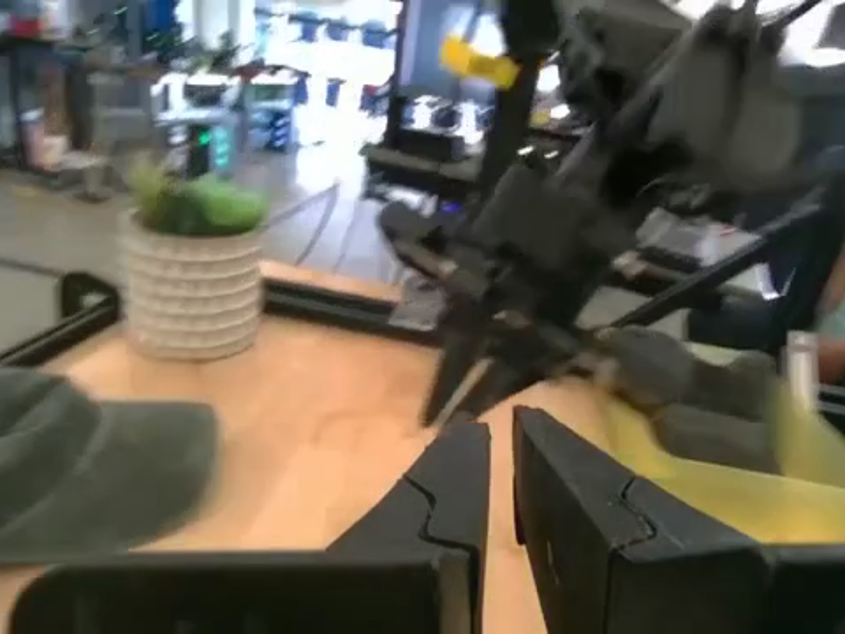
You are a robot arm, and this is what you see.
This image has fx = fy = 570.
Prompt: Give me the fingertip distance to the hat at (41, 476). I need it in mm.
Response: 345 mm

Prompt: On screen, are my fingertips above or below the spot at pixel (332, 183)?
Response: below

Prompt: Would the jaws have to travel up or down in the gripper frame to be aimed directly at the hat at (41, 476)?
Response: down

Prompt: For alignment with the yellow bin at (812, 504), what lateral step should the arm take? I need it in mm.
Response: 264 mm to the right

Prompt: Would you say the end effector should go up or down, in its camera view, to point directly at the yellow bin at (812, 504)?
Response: down

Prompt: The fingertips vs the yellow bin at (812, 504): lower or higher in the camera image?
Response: higher

